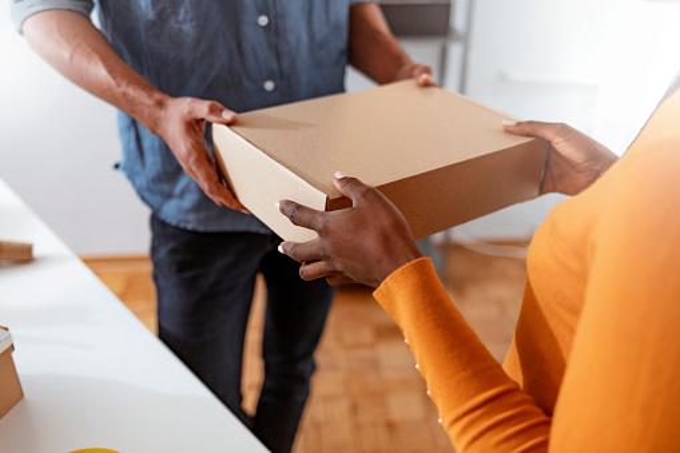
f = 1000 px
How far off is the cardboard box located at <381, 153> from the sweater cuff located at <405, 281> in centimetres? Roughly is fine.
about 25 cm
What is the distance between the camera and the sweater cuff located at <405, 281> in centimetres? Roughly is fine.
about 108 cm
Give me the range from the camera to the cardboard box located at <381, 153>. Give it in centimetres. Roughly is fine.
about 128 cm
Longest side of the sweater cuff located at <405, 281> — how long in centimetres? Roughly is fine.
about 7 cm
